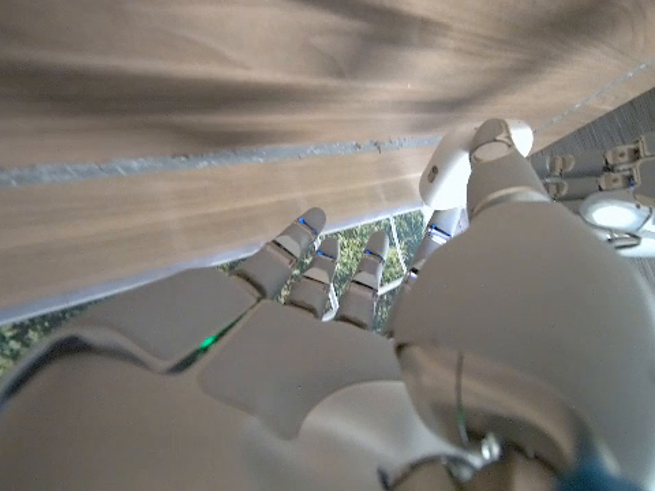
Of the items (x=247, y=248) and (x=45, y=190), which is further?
(x=247, y=248)

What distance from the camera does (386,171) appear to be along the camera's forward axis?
14.98 inches

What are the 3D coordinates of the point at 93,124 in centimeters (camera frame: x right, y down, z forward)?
(-10.3, -5.0, 15.6)

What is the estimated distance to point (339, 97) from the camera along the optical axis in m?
0.197

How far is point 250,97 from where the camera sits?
0.561ft

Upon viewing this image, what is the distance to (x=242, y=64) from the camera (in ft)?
0.486

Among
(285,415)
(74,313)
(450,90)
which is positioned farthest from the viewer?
(74,313)

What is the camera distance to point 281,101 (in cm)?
18.2

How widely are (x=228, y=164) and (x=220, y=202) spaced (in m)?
0.069

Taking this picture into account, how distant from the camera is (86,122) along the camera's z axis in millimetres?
153

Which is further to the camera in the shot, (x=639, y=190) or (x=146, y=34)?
(x=639, y=190)

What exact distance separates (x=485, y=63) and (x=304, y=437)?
0.826 ft

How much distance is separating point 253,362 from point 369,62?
0.164m

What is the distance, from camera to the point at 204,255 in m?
0.448

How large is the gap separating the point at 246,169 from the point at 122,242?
141 mm

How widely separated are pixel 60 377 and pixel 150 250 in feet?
1.069

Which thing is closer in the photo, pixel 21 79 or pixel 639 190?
pixel 21 79

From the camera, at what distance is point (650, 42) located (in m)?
0.278

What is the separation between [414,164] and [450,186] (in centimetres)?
27.0

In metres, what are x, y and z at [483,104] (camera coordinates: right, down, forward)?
(0.155, -0.129, 0.283)

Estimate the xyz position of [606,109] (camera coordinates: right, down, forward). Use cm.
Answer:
(51.2, -23.2, 49.4)

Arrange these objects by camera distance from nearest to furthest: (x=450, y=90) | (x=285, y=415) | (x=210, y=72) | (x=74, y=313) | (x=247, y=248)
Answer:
(x=285, y=415), (x=210, y=72), (x=450, y=90), (x=74, y=313), (x=247, y=248)

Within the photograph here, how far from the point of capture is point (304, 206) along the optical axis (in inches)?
15.74
